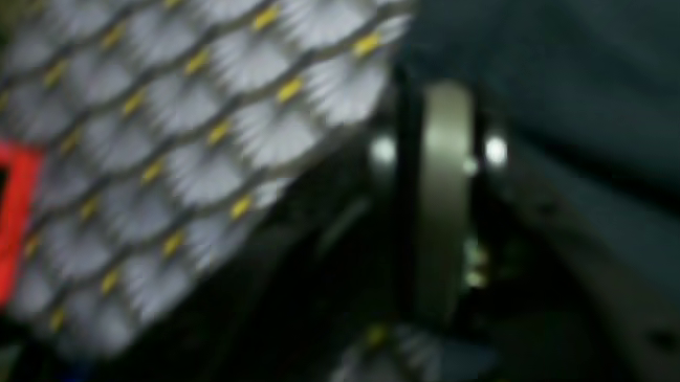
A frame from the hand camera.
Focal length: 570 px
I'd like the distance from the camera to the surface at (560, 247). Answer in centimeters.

7.6 cm

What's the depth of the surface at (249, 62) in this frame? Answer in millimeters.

193 mm

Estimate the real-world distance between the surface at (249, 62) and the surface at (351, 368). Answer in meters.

0.103 m

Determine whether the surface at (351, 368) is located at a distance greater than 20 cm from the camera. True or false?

false

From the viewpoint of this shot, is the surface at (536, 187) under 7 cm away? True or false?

false

